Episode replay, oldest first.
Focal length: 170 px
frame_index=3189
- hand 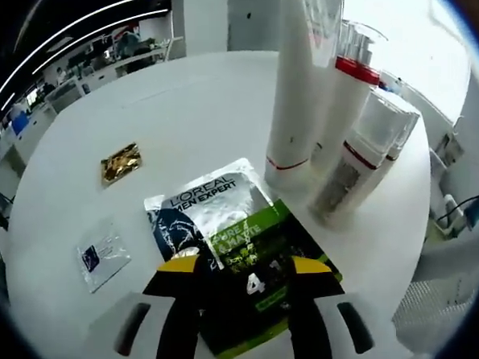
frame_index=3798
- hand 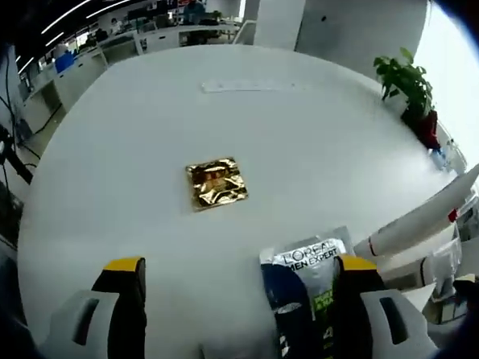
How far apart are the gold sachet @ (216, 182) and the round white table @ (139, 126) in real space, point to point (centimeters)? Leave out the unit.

18.5

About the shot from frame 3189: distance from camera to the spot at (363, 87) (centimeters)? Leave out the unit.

9.0

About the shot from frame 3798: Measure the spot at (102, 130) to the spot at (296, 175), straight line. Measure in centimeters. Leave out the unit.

35.5

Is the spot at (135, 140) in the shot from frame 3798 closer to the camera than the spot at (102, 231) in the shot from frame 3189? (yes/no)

No.

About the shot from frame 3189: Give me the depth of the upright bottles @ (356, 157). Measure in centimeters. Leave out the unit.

8.4

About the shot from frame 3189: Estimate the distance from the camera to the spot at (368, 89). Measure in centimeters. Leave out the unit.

9.1

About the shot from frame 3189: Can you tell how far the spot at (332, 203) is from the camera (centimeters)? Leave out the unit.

11.7

